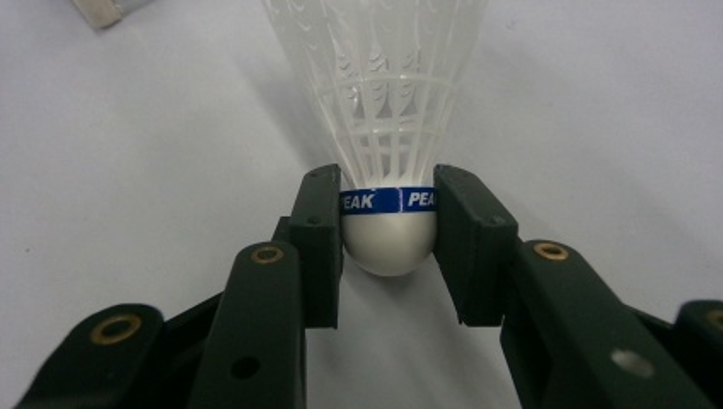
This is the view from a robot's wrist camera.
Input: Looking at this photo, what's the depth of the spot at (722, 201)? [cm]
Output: 11.5 cm
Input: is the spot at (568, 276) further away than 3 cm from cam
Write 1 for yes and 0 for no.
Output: 1
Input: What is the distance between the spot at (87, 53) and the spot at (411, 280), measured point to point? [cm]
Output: 14.8 cm
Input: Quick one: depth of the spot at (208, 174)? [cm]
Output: 12.5 cm
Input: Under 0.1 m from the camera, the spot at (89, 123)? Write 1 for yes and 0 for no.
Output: 0
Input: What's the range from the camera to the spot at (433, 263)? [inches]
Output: 3.9 in
